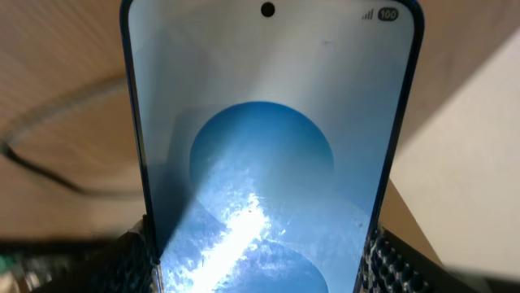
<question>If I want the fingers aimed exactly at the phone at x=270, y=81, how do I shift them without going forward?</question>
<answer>0.3 centimetres right, 5.6 centimetres up</answer>
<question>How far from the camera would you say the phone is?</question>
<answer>7.3 centimetres</answer>
